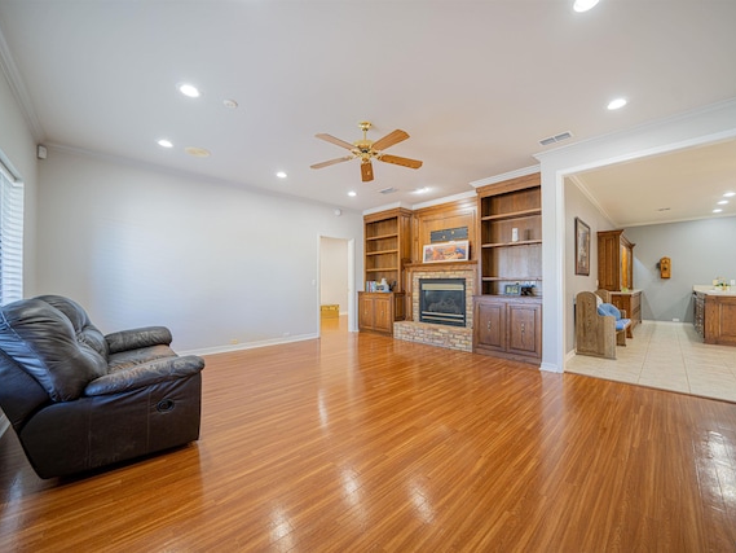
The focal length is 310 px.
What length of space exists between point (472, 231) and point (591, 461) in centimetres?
451

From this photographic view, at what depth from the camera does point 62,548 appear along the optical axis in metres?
1.42

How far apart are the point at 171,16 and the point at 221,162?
263cm

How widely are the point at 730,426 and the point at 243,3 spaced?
4662 millimetres

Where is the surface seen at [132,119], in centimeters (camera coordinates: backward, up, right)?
(-341, 165, -247)

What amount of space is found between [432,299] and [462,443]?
420 centimetres

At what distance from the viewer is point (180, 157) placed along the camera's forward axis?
14.5ft

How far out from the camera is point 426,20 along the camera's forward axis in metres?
2.01

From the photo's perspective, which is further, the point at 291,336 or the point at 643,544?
the point at 291,336

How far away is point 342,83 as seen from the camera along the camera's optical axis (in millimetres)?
2662

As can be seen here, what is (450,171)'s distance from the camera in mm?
4787

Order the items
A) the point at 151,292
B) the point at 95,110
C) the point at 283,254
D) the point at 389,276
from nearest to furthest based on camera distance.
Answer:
the point at 95,110, the point at 151,292, the point at 283,254, the point at 389,276

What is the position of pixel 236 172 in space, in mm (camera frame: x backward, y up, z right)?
(-4975, 1621, -2045)

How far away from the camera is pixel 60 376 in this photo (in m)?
1.84

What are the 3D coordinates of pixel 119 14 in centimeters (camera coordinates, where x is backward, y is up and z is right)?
(-207, 167, -158)

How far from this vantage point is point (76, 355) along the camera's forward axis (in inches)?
77.0

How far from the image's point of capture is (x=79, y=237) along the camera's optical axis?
13.8ft

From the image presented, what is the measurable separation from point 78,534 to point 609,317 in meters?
5.71

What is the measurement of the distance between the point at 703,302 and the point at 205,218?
9.16 m

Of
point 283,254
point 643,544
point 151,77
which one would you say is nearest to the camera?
point 643,544

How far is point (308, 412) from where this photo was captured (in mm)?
2815

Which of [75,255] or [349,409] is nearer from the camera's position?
[349,409]
